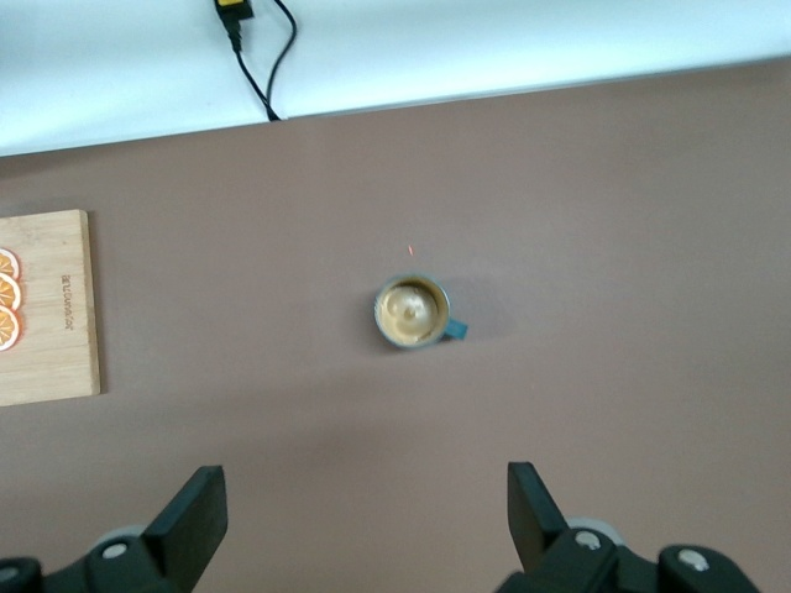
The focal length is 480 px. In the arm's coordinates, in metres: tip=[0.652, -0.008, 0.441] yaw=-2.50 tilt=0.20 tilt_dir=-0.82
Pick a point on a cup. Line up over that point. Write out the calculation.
Cup: at (413, 318)
Going straight down, the gripper lands at: (395, 375)
Gap right in the picture ≈ 0.023 m
Gap up in the picture ≈ 0.073 m
Picture right, in the arm's axes = (cos(yaw), sin(yaw)) = (cos(-2.50), sin(-2.50)) = (-0.801, -0.598)
Picture up, in the arm's axes = (-sin(yaw), cos(yaw)) = (0.598, -0.801)
Move = gap right × picture right + gap up × picture up = 0.023 × (-0.801, -0.598) + 0.073 × (0.598, -0.801) = (0.025, -0.072) m
Target = tip + move = (0.652, -0.008) + (0.025, -0.072) = (0.677, -0.080) m
Distance to move = √(0.025² + (-0.072)²) = 0.076 m
Already lined up (within 0.02 m)? 0.076 ≥ 0.02, so no
